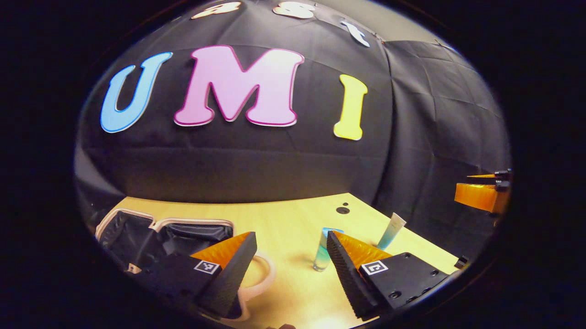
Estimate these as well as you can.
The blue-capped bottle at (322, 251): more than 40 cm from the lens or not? no
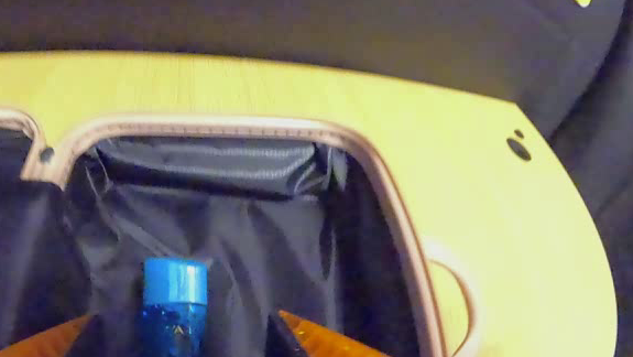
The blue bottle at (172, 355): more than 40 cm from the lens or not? no
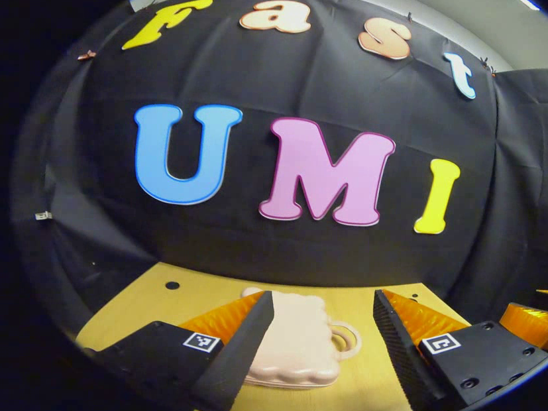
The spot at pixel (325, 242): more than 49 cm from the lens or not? yes
